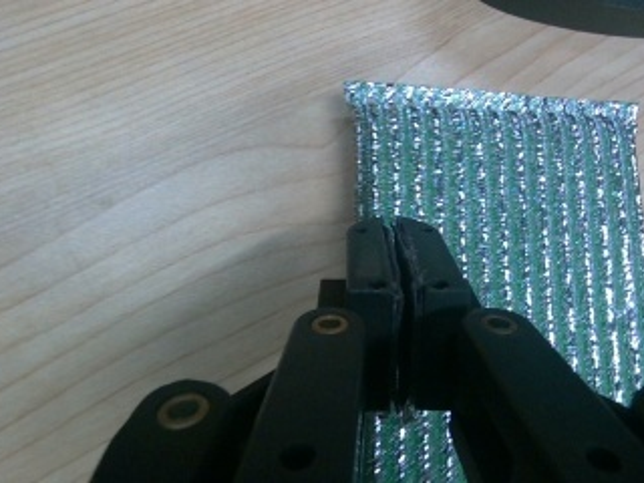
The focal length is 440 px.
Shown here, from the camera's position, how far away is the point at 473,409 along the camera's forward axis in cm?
6.8

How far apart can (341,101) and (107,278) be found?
0.09m

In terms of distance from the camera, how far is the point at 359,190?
5.11 inches

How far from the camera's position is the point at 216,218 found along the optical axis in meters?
0.13

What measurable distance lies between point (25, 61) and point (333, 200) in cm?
10.4

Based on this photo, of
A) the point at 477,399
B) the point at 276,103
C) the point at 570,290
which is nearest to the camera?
the point at 477,399

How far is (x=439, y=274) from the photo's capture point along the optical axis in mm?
83

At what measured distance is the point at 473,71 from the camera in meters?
0.15

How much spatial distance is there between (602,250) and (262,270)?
99 mm

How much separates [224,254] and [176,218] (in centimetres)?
1.8

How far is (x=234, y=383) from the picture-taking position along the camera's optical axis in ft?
0.41

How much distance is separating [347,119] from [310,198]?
0.093ft

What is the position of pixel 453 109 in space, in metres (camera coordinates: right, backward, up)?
(0.040, -0.130, 0.040)

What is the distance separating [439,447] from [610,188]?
0.09 metres

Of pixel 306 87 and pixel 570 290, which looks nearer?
pixel 570 290

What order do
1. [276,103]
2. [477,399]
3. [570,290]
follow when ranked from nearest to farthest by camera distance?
1. [477,399]
2. [570,290]
3. [276,103]

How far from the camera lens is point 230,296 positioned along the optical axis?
130mm

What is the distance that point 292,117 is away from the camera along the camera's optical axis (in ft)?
0.46

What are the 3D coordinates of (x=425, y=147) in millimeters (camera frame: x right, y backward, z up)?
(31, -126, 27)

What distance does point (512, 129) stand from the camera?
13.0 centimetres

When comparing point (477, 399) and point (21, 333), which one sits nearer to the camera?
point (477, 399)

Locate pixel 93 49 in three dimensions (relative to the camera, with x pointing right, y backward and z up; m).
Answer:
(-0.072, -0.141, 0.061)
